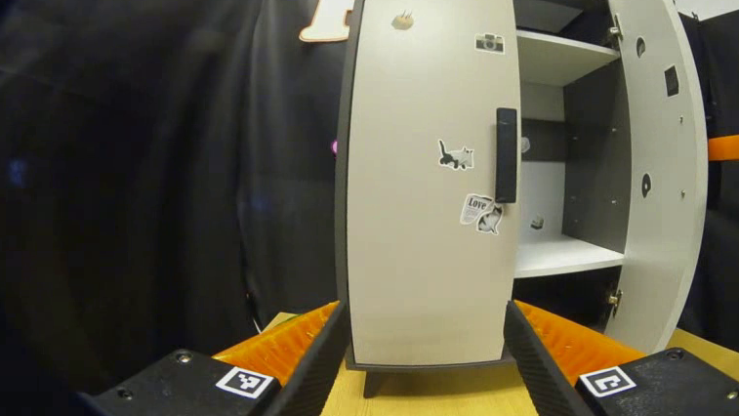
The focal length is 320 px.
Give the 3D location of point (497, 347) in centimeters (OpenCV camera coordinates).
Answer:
(20.9, 28.9, 47.2)

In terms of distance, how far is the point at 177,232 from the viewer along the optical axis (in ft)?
2.031

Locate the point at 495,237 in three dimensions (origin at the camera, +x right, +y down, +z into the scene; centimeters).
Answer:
(18.1, 5.3, 42.8)

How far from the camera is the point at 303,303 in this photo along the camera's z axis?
95.1cm

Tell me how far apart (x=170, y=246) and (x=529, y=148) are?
2.895ft

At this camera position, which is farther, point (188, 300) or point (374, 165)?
point (188, 300)

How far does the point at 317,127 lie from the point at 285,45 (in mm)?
319

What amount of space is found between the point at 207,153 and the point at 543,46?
80.2cm

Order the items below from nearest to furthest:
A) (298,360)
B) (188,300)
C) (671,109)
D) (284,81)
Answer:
(298,360) → (671,109) → (188,300) → (284,81)

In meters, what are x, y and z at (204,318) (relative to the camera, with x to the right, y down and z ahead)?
(-0.447, 0.341, 0.700)

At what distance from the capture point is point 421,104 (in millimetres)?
405

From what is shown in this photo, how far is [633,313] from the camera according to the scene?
0.376 meters

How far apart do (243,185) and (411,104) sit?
657 mm

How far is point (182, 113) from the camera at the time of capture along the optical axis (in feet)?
1.909

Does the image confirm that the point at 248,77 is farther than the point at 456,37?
Yes

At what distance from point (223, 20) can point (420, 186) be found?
0.727 metres

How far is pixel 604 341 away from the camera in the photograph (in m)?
0.085

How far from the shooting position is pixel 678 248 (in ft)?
0.918

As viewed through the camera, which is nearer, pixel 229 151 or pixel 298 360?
pixel 298 360

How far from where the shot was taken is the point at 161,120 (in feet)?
1.693

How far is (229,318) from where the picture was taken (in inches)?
32.26

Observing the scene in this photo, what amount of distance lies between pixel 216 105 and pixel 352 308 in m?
0.651

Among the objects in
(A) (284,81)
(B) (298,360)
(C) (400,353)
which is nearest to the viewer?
(B) (298,360)
